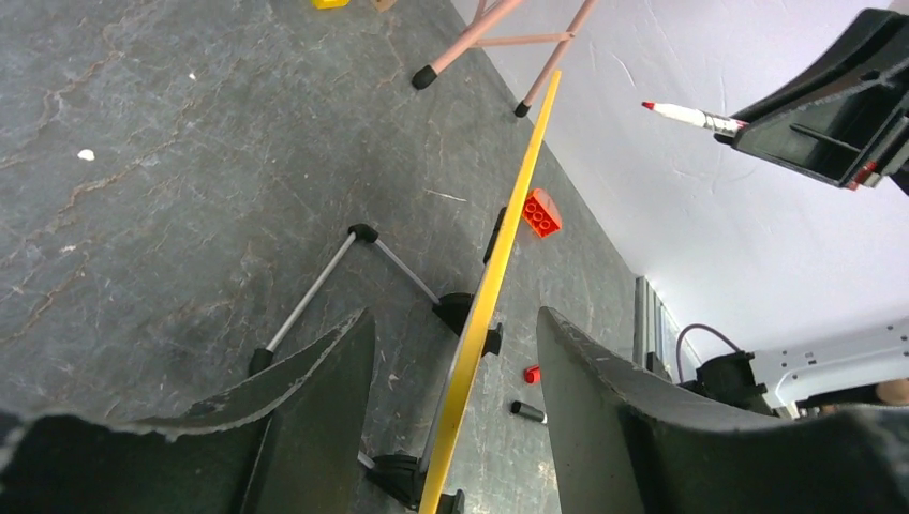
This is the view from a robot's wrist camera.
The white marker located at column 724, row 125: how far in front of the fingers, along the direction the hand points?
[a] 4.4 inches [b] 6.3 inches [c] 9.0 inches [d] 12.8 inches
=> b
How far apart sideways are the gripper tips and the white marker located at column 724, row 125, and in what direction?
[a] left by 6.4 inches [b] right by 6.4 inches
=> b
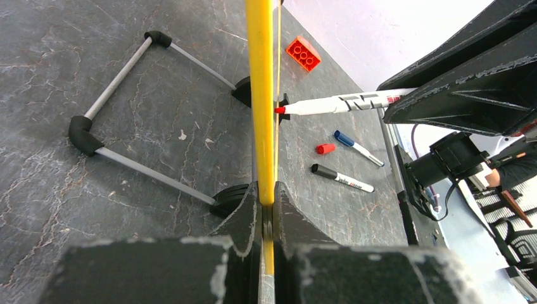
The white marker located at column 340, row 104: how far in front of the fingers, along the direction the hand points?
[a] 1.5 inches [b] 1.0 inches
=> a
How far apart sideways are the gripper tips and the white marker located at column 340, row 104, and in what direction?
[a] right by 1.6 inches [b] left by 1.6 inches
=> a
